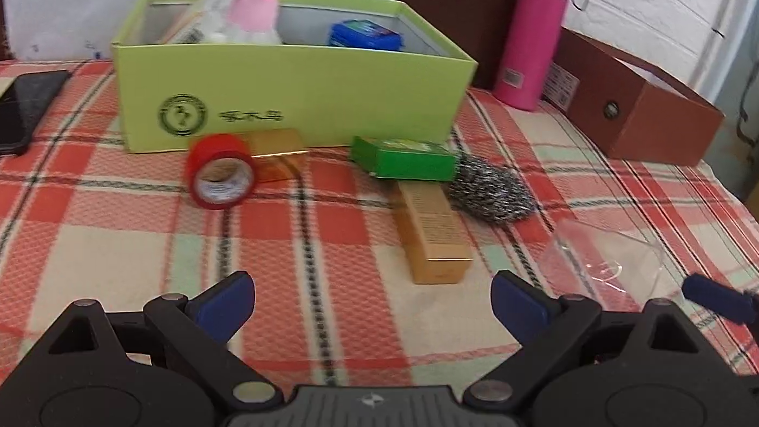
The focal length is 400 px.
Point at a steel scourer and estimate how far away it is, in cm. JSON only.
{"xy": [489, 192], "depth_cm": 28.4}
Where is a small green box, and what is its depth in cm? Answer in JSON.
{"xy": [405, 159], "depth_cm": 27.5}
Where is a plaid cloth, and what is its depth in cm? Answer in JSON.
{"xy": [80, 222], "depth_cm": 20.4}
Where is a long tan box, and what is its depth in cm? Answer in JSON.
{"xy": [434, 238], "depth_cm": 23.9}
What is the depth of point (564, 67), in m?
0.502
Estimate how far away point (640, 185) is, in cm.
41.2
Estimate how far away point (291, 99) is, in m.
0.283
